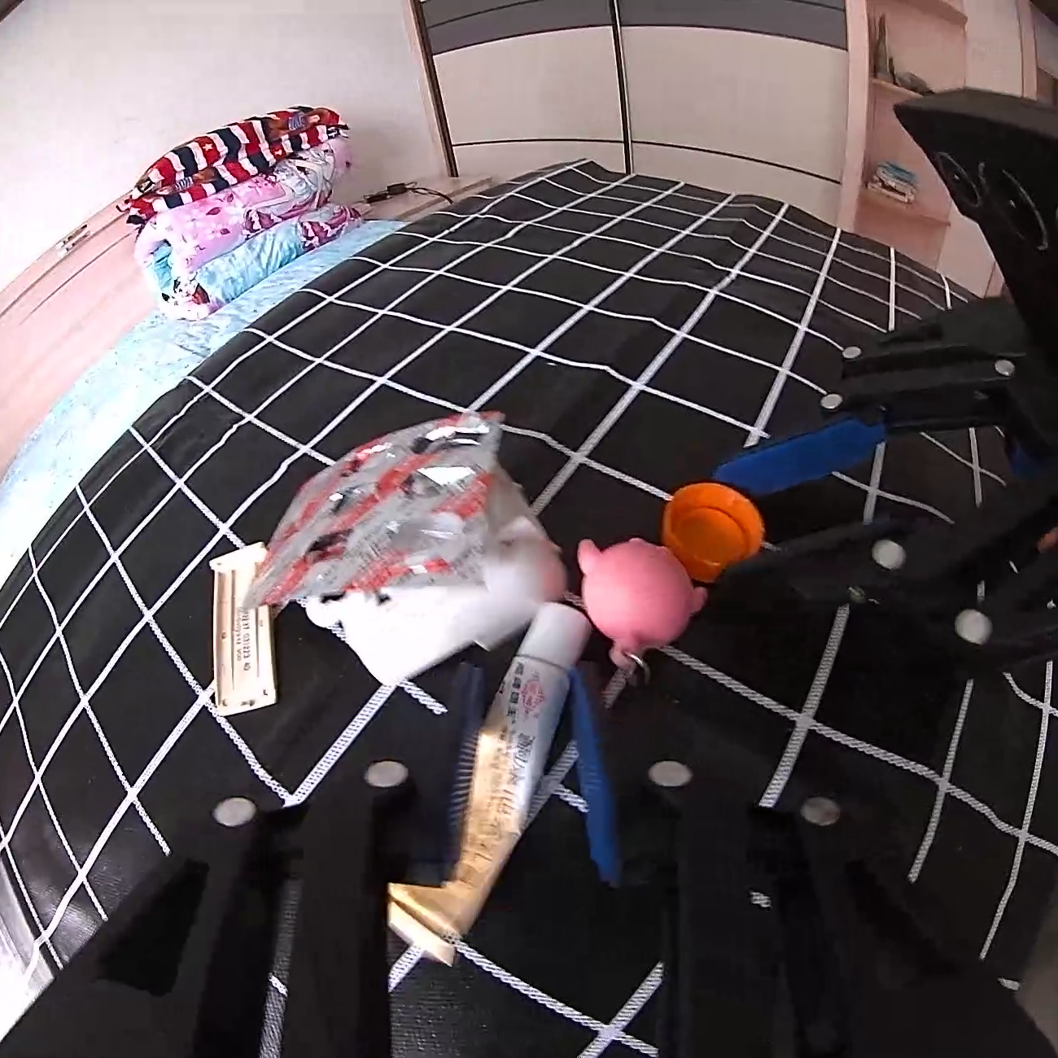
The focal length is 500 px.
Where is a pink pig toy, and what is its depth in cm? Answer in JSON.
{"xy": [638, 590], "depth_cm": 11.8}
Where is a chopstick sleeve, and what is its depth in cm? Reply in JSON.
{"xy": [239, 627], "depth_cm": 14.7}
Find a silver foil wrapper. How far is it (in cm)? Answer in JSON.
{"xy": [390, 513], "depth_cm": 13.1}
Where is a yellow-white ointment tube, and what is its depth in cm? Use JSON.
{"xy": [512, 749], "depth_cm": 11.1}
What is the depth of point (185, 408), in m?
0.224
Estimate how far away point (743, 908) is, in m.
0.046
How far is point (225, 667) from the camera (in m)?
0.140
